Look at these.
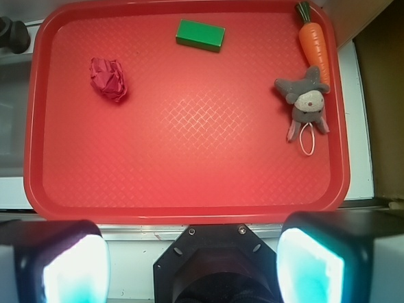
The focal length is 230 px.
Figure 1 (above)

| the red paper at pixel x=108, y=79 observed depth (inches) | 11.2 |
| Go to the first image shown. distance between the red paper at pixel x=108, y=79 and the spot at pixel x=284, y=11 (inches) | 10.7 |
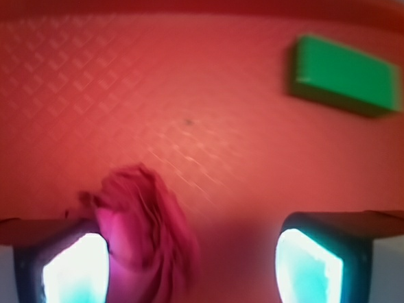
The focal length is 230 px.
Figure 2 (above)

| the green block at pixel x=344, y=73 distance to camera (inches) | 5.3 |
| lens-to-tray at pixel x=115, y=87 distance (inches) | 4.8 |
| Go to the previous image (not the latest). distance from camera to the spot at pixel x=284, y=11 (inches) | 13.0 |
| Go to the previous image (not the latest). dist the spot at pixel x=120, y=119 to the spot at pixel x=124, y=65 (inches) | 3.1 |
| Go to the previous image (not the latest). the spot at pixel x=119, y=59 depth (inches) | 12.3 |
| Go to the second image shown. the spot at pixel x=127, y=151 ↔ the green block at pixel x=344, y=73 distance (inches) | 5.2 |
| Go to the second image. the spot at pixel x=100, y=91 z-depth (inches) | 4.7 |
